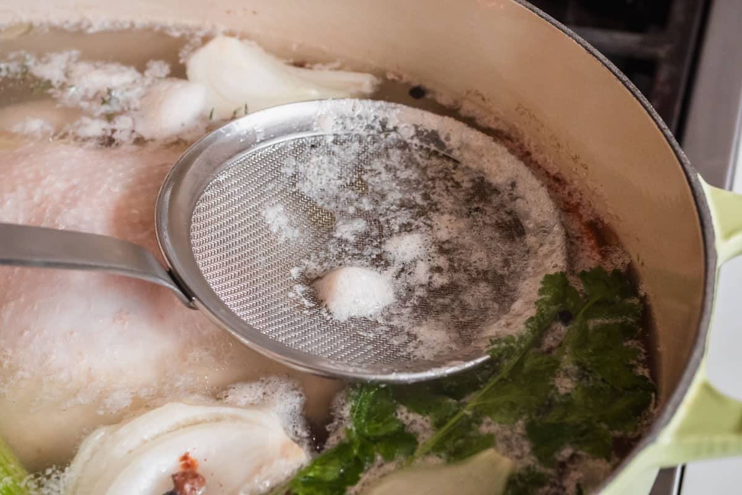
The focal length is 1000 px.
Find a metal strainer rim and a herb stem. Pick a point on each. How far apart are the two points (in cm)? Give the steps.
Metal strainer rim: pixel (182, 215), depth ≈ 26.9 cm
Herb stem: pixel (481, 393), depth ≈ 24.6 cm
Gap in the image plane ≈ 9.0 cm
Depth gap = 26.9 − 24.6 = 2.3 cm
Straight-line distance = √(gap in the image plane² + depth gap²) = √(9.0² + 2.3²) = 9.3 cm
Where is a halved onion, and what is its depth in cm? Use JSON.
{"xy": [264, 79], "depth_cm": 32.1}
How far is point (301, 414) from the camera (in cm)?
24.8
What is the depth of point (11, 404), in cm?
24.6
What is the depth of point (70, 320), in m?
0.25
